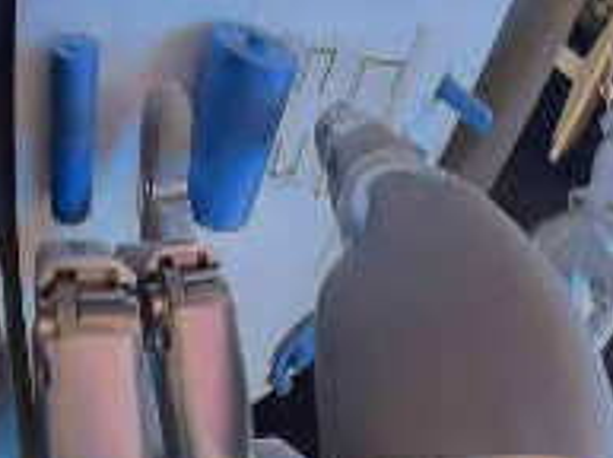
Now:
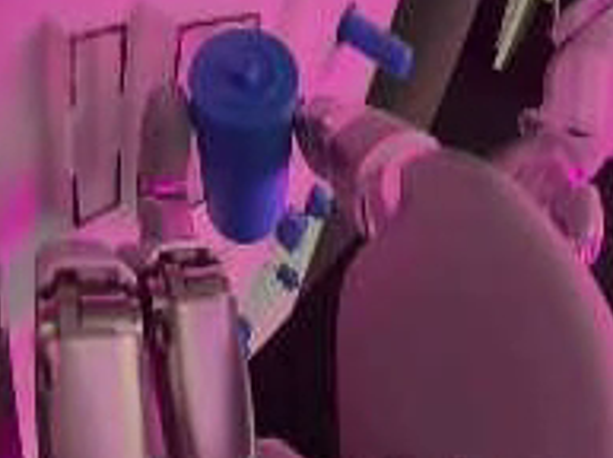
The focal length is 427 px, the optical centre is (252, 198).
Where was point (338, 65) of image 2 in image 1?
[430, 117]
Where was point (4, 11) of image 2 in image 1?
[265, 14]
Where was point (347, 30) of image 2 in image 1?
[444, 89]
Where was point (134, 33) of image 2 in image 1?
[330, 53]
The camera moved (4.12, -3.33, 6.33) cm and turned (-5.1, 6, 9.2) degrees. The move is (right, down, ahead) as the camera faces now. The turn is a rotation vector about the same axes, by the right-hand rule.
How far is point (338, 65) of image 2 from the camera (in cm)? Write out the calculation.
In image 1: (430, 117)
Lens distortion: too large to triangulate
Estimated depth ≈ 26.5 cm
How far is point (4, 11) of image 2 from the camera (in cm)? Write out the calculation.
In image 1: (265, 14)
Lens distortion: too large to triangulate
Estimated depth ≈ 9.5 cm
